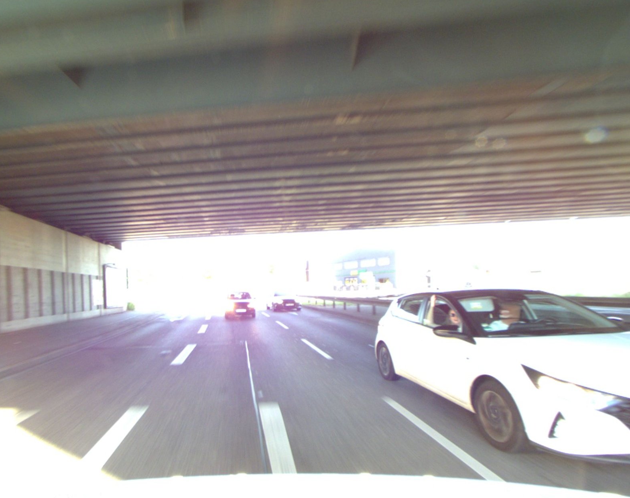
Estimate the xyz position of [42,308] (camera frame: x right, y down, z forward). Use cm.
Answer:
(-1144, 242, 1329)

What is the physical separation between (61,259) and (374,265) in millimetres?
57786

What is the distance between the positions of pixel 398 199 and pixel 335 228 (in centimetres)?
736

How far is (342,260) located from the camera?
250ft

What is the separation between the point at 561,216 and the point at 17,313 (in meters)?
27.0

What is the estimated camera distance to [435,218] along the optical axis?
21731mm

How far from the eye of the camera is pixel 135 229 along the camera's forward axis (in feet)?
62.0

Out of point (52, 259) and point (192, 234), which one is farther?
point (192, 234)

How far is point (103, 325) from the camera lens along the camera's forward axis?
15020 mm

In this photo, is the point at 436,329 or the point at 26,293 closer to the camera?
the point at 436,329

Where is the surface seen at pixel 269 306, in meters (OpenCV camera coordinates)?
(-3.13, 3.87, 24.12)

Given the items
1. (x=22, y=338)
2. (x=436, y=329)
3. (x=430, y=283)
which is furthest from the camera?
(x=430, y=283)

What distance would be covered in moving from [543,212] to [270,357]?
19.0 metres

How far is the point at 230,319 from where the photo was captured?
1861 centimetres

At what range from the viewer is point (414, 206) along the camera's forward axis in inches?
700

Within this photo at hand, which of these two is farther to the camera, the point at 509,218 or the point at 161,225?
the point at 509,218

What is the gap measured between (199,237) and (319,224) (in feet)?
26.8

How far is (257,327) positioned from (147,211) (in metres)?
7.20

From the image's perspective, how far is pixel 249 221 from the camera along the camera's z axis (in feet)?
62.2

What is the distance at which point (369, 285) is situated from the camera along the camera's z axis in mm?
64532

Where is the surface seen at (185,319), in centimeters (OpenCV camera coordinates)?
(-756, 404, 2000)

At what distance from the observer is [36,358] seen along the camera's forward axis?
7692 mm

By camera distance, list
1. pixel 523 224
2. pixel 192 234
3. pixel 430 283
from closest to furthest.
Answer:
pixel 192 234, pixel 523 224, pixel 430 283
